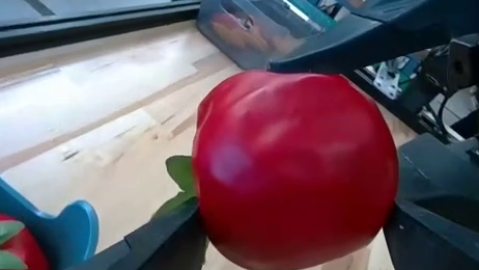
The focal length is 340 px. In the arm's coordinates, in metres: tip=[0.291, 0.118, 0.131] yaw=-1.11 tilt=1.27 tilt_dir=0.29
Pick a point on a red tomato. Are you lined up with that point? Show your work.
Red tomato: at (23, 246)
Where the gripper would land if lowered straight down: (299, 214)
Offset right in the image ≈ -0.084 m
Offset up in the image ≈ 0.010 m, after correcting for the viewing angle (in raw pixels, the point is below the landing spot)
Image right, in the arm's axes = (cos(yaw), sin(yaw)) = (cos(-1.11), sin(-1.11)) = (0.445, -0.896)
Image up, in the arm's axes = (-sin(yaw), cos(yaw)) = (0.896, 0.445)
Move = offset right × image right + offset up × image up = -0.084 × (0.445, -0.896) + 0.010 × (0.896, 0.445) = (-0.028, 0.080) m
New position = tip + move = (0.291, 0.118) + (-0.028, 0.080) = (0.263, 0.198) m
Length of the move = √((-0.028)² + 0.080²) = 0.085 m
Lined up (within 0.02 m)? 0.085 ≥ 0.02, so no
